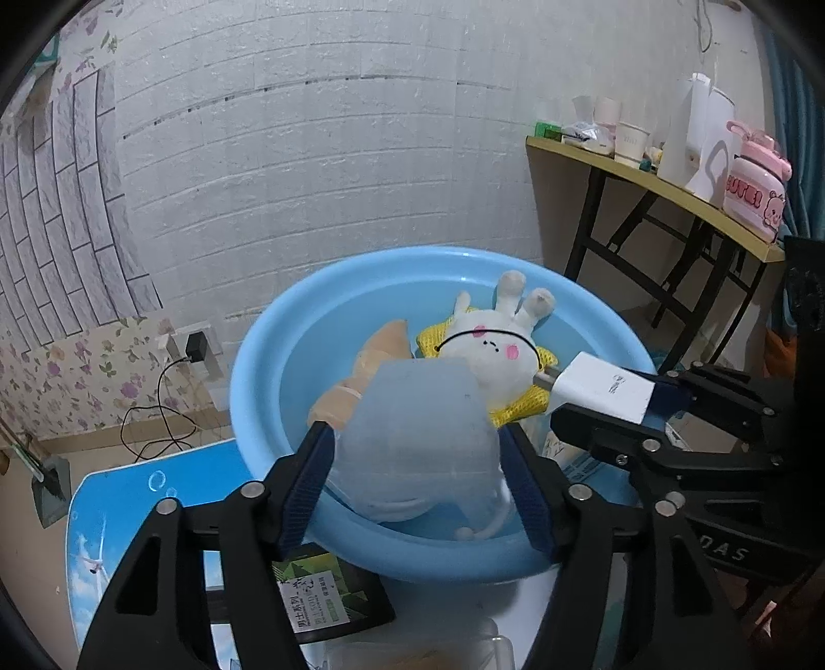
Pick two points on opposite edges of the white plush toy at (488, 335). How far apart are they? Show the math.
Real size ≈ 7.3 cm
Opposite edges: (450, 322), (537, 353)
Apparent size = sqrt((537 - 450)^2 + (353 - 322)^2) = 92 px
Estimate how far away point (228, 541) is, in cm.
5.3
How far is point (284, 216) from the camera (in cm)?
55.8
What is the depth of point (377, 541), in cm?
9.1
